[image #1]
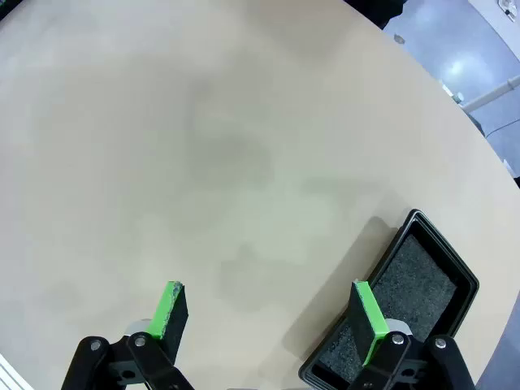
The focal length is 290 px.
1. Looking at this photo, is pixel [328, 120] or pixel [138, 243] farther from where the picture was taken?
Pixel [328, 120] is more distant.
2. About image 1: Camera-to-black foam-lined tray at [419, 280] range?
Approximately 261 mm.
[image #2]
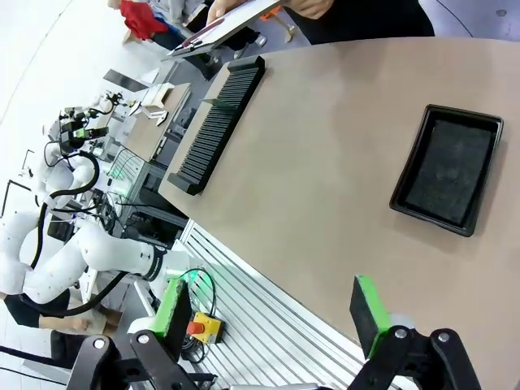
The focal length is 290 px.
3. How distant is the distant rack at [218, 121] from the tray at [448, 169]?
About 704 mm apart.
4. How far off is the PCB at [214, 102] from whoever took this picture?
946 mm or so.
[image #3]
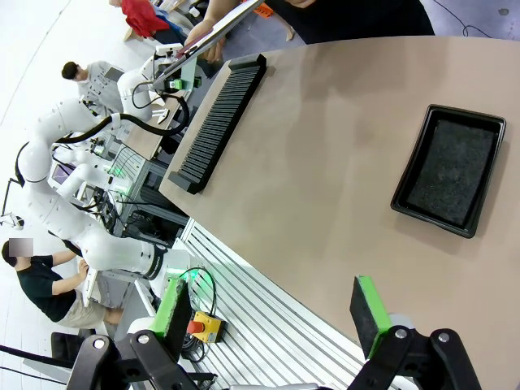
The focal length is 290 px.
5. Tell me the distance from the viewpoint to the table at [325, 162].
About 568 mm.
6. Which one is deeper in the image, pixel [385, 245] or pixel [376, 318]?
Pixel [385, 245] sits farther back.
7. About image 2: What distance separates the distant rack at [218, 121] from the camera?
Approximately 907 mm.
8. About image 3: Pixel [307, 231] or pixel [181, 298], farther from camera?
The farther one is pixel [307, 231].
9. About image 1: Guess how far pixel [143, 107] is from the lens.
Roughly 252 mm.
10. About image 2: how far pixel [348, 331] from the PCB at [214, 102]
The distance is about 811 mm.
